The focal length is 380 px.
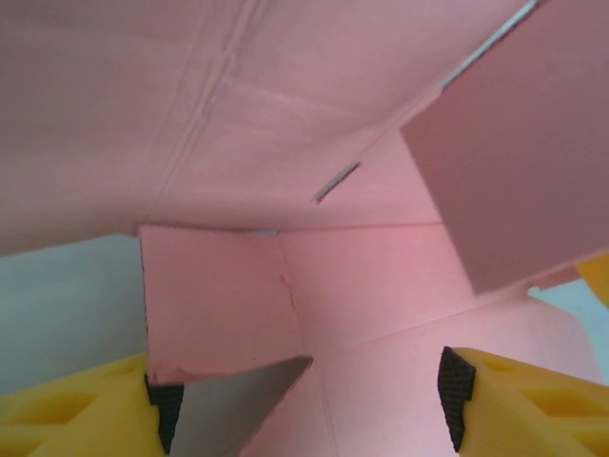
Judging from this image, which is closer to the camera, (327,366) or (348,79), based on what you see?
(348,79)

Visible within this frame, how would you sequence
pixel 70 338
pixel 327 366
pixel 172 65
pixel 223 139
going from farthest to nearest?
pixel 327 366 > pixel 70 338 > pixel 223 139 > pixel 172 65

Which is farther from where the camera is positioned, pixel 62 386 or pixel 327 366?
pixel 327 366

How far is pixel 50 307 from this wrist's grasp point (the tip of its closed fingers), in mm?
71

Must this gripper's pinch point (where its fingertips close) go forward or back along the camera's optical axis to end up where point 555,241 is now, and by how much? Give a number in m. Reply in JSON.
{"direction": "back", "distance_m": 0.037}

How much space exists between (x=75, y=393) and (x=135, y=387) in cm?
1.2

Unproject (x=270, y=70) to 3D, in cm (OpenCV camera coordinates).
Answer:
(-0.6, -2.6, 6.1)

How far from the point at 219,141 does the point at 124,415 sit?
5.4cm

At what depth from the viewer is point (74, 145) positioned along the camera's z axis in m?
0.065

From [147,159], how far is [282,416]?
3.79 inches

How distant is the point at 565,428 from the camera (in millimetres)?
57

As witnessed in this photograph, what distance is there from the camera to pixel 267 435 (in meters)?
0.122

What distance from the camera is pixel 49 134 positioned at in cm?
6.1

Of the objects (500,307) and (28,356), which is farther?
(500,307)

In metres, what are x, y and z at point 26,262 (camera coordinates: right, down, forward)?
(-0.075, 0.009, 0.099)

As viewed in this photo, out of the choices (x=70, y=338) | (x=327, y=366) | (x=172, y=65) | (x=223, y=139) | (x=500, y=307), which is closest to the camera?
(x=172, y=65)

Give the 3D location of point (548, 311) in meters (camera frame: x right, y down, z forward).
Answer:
(0.165, 0.057, 0.250)

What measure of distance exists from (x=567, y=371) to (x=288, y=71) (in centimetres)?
28.1

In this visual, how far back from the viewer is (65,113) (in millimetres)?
58

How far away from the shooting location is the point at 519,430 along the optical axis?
0.061m

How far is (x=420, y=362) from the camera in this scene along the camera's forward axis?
16.8cm

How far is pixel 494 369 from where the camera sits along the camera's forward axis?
77mm

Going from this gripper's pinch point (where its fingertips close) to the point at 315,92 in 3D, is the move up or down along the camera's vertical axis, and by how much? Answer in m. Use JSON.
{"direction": "up", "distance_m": 0.060}

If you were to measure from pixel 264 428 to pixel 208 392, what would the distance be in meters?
0.023

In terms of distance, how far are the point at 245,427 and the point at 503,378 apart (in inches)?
3.31

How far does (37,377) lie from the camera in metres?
0.095

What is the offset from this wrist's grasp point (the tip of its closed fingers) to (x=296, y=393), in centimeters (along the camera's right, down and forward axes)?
(-0.5, 2.3, 3.8)
